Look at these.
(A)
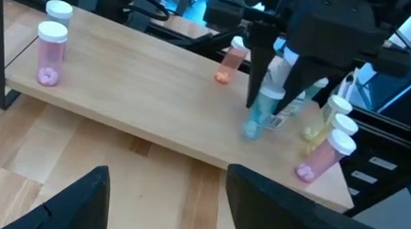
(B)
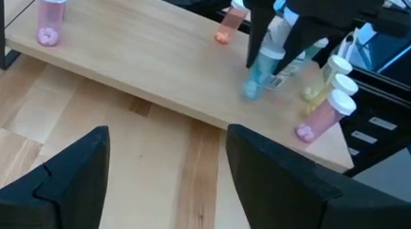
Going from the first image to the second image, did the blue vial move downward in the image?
no

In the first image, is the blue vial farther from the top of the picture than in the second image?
yes

